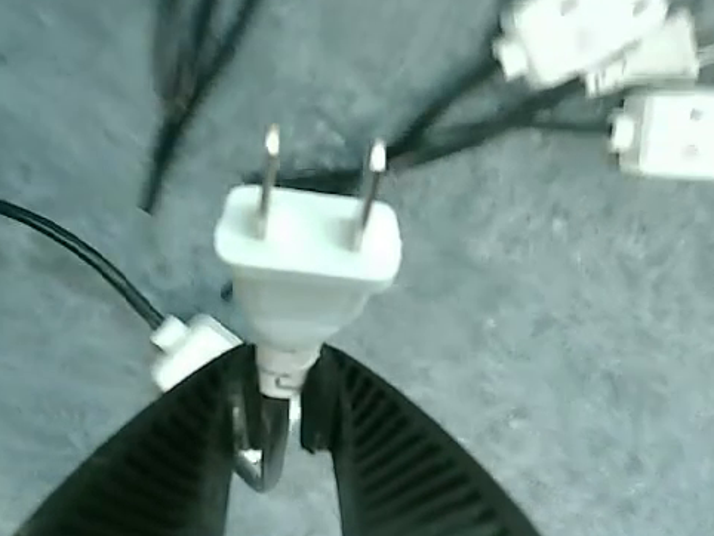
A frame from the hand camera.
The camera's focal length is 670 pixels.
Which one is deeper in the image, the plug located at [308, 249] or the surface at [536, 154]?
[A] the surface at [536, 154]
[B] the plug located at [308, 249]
A
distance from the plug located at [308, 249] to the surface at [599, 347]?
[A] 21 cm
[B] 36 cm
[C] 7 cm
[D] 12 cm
A
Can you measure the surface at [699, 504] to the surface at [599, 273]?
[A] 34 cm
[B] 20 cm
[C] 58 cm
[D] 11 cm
D
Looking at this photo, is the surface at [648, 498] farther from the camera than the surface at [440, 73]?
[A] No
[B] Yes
B
